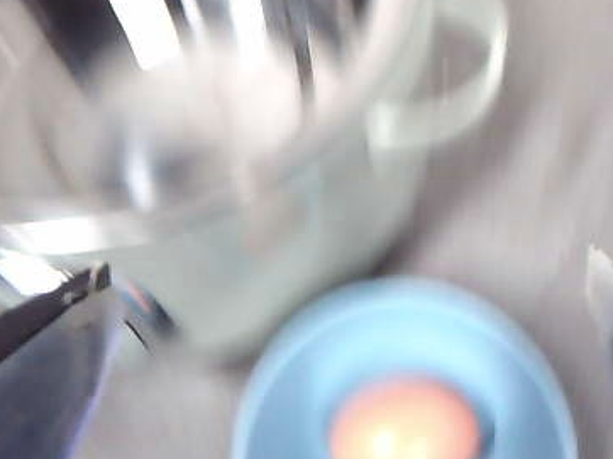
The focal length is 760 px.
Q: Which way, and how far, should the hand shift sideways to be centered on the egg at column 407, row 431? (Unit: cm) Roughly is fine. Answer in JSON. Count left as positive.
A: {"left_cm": -2}
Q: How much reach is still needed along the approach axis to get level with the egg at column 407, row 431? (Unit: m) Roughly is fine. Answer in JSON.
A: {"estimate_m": 0.12}
